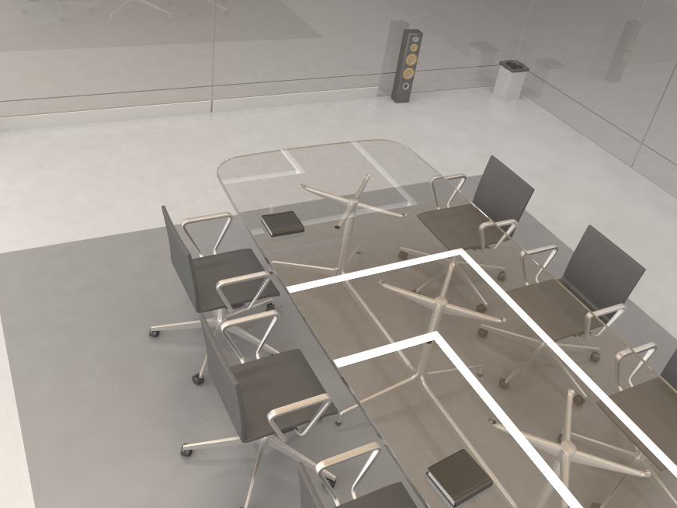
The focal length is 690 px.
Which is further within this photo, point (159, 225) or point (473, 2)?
point (473, 2)

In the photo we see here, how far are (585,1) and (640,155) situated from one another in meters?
1.57

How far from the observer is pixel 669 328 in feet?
14.9

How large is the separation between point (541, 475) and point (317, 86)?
4662 millimetres

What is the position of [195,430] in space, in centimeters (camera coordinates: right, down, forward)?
(-70, 86, 339)

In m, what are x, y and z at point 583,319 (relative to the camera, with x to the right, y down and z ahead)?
(1.19, 0.32, 3.33)

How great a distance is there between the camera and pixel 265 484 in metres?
3.21

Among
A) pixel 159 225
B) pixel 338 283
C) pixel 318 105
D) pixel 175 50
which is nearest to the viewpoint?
pixel 338 283

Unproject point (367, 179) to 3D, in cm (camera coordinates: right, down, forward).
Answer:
(17, -45, 411)

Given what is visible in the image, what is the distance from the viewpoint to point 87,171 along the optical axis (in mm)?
5081

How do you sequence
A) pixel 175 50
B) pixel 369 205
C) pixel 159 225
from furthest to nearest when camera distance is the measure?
1. pixel 175 50
2. pixel 159 225
3. pixel 369 205

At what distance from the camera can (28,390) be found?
345cm

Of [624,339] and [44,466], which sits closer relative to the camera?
[44,466]

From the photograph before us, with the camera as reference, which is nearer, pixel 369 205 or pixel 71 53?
pixel 369 205

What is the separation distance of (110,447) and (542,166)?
14.5ft

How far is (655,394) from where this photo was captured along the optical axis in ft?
9.78

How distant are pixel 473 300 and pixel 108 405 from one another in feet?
6.13

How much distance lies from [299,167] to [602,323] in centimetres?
191

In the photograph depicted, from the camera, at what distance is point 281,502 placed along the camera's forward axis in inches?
124

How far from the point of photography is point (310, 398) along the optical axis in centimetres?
281

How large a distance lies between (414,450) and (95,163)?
363 centimetres

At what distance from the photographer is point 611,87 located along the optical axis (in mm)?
6378

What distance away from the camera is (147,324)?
3.92m
